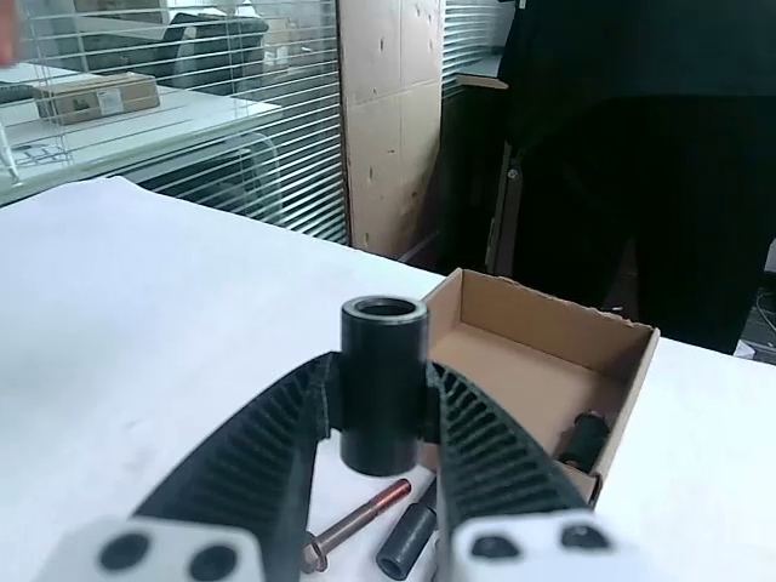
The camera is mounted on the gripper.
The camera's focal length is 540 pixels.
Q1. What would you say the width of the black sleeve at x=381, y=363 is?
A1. roughly 1.9 cm

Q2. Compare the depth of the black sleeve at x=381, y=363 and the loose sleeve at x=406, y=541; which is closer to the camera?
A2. the black sleeve

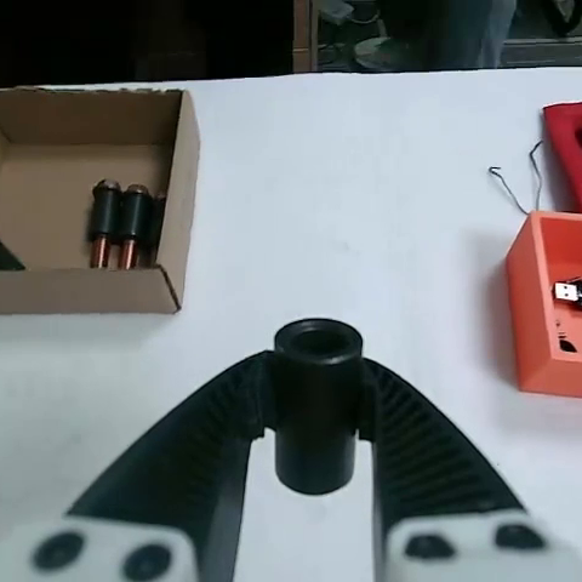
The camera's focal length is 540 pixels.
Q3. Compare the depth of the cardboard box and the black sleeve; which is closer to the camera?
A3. the black sleeve

